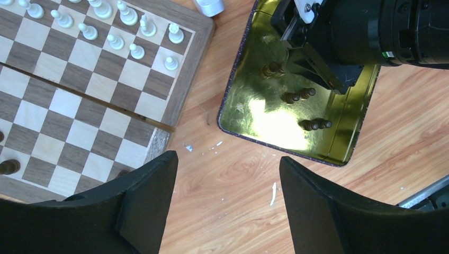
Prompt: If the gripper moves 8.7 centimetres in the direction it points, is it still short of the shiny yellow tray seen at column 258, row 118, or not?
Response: Yes.

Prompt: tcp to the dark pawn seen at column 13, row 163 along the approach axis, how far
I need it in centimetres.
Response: Approx. 5.2 centimetres.

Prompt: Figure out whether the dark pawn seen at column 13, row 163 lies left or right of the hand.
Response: Left.

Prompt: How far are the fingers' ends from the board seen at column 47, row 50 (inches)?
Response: Approx. 10.5 inches.

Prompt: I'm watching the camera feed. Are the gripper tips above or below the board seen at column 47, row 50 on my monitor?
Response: Below.

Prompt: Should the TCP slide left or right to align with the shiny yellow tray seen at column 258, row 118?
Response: Right.

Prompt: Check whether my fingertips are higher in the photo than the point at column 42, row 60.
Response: No.

